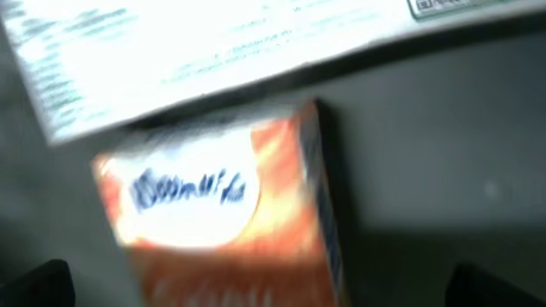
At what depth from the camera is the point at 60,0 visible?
80 millimetres

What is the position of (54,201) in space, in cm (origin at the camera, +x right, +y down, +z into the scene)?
(-7.3, 1.6, 12.6)

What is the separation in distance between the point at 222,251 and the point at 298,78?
0.157 ft

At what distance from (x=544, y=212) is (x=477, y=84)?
40 mm

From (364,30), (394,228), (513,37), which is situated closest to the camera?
(364,30)

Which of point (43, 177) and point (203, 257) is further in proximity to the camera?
point (43, 177)

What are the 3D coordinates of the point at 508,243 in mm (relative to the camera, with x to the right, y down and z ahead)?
(65, 25, 109)

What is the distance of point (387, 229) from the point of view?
0.113 m

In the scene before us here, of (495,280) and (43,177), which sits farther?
(43,177)

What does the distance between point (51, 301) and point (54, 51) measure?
0.191 feet

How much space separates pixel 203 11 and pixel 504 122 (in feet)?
0.255

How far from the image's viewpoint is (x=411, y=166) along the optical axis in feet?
0.348

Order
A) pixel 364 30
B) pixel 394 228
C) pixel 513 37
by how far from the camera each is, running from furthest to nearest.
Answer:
pixel 394 228, pixel 513 37, pixel 364 30

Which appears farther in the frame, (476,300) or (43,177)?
(43,177)

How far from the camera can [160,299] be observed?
0.099m

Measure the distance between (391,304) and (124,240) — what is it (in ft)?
0.267

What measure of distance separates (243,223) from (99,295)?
3.11 inches

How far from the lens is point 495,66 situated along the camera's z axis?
9.4cm

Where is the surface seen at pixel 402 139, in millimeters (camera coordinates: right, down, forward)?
(34, -4, 104)

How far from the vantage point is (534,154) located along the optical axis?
10.0 cm

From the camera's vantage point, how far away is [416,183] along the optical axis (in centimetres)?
10.7

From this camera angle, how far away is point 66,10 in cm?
8.0

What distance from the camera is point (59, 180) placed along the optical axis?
0.402 ft
